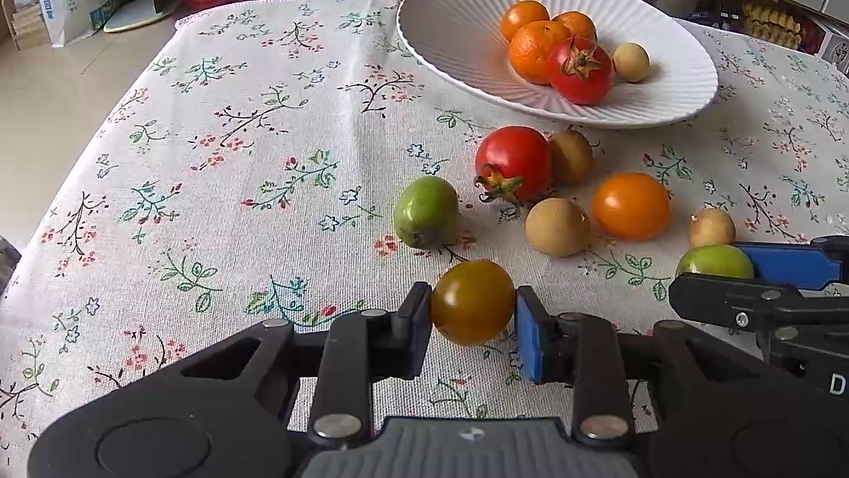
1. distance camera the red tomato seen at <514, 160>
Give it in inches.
8.0 in, roughly.
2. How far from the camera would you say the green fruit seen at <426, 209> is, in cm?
Roughly 18.6 cm from the viewpoint.
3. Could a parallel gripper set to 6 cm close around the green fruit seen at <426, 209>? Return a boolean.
true
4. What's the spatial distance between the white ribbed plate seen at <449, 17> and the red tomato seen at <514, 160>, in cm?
Approximately 14.3 cm.
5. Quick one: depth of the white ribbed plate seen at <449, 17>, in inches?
It's about 11.6 in away.
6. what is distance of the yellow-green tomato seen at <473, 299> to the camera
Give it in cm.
14.2 cm or so.
